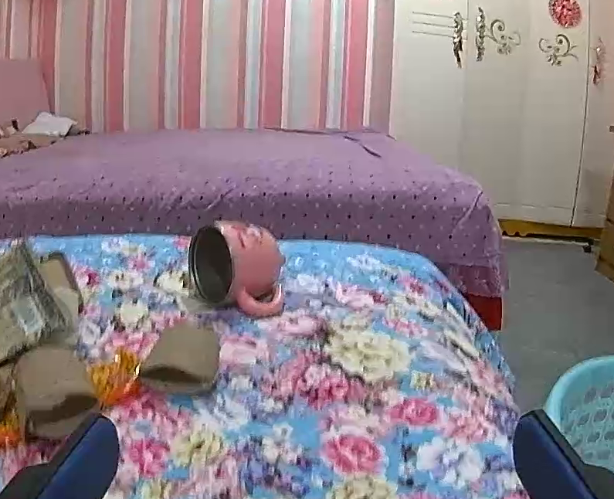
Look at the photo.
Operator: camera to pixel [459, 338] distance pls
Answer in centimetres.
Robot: Approx. 40 centimetres
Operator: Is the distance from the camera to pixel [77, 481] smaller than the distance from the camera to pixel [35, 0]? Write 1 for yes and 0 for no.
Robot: 1
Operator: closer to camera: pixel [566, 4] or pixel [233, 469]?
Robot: Pixel [233, 469]
